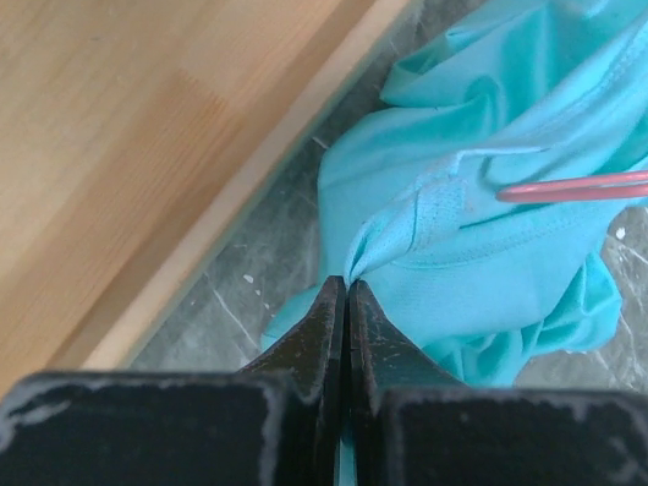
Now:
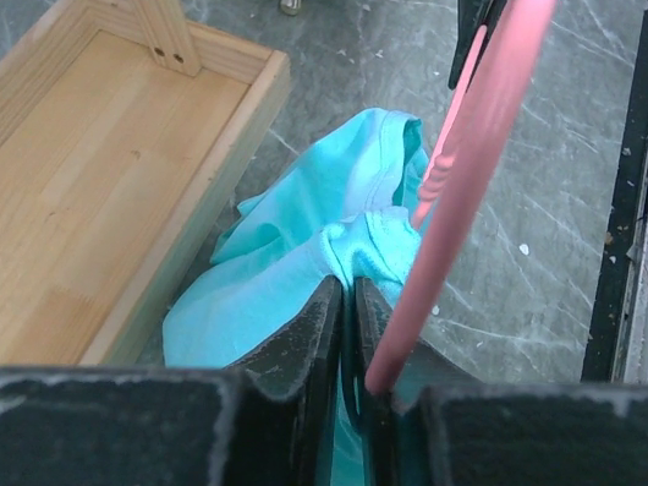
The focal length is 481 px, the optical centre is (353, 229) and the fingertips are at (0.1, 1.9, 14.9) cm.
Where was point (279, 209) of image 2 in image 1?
[501, 57]
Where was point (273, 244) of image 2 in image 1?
[472, 103]
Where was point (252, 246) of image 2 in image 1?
[450, 100]
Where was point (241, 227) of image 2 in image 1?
[444, 67]
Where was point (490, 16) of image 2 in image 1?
out of view
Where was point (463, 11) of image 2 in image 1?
out of view
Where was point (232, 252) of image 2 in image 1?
[419, 99]
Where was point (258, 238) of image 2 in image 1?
[466, 92]
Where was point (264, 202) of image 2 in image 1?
[485, 41]
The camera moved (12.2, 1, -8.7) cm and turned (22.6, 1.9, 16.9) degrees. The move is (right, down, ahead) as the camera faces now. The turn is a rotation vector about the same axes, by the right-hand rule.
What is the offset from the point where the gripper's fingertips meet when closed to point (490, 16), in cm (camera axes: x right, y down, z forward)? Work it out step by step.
Match in image 1: out of view, so can't triangulate
Depth ≈ 23.1 cm
Right of the camera = (x - centre x) · depth / focal length = (490 - 353) · 23.1 / 481 = 6.6 cm
Down from the camera = (y - centre y) · depth / focal length = (16 - 229) · 23.1 / 481 = -10.2 cm
From the fingertips = (right, down, depth) - fingertips = (6.6, -10.2, 23.1) - (0.1, 1.9, 14.9) = (6.5, -12.1, 8.2) cm
Between the fingers? no
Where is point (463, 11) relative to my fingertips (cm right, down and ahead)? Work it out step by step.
Match in image 1: out of view, so can't triangulate
Depth ≈ 23.3 cm
Right of the camera ≈ 5.4 cm
Down from the camera ≈ -10.7 cm
From the fingertips = (right, down, depth) - fingertips = (5.4, -10.7, 23.3) - (0.1, 1.9, 14.9) = (5.3, -12.6, 8.4) cm
Between the fingers? no
